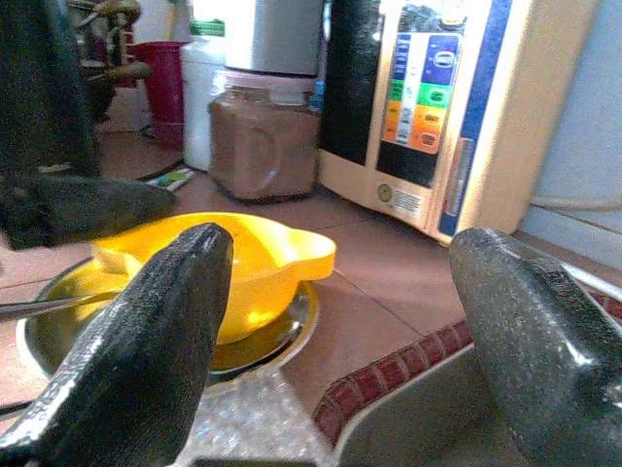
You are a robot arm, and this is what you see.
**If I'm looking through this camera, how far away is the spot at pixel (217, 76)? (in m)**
The spot at pixel (217, 76) sits about 0.446 m away.

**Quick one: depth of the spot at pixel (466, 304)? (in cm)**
Roughly 9.4 cm from the viewpoint.

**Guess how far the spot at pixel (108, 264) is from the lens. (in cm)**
It's roughly 21.5 cm from the lens.

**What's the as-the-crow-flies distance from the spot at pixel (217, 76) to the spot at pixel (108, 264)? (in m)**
My estimate is 0.301 m.

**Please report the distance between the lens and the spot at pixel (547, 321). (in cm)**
The spot at pixel (547, 321) sits about 6.5 cm away.

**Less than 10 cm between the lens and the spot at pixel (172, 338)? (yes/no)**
Yes

